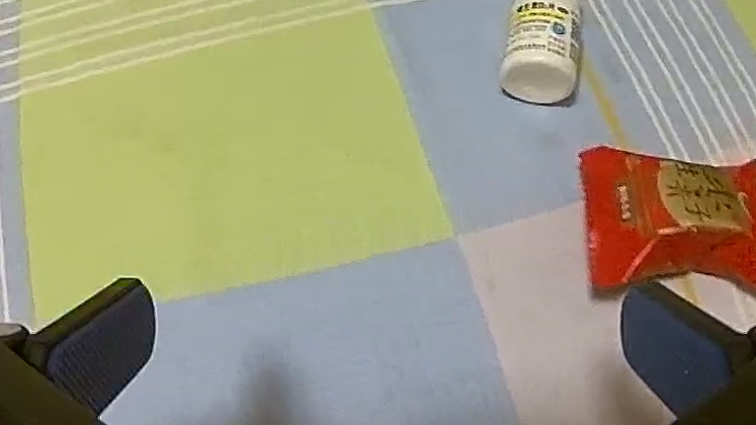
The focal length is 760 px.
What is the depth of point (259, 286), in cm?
24.3
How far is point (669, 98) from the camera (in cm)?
27.9
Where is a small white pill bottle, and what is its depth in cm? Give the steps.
Location: (541, 43)
Edge pixels: (508, 28), (578, 40)
Size in the image = sqrt((578 - 508)**2 + (40 - 28)**2) = 71 px
True size ~ 2.5 cm
Depth = focal length * true size / size in the image = 760 * 2.5 / 71 = 26.8 cm
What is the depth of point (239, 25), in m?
0.295
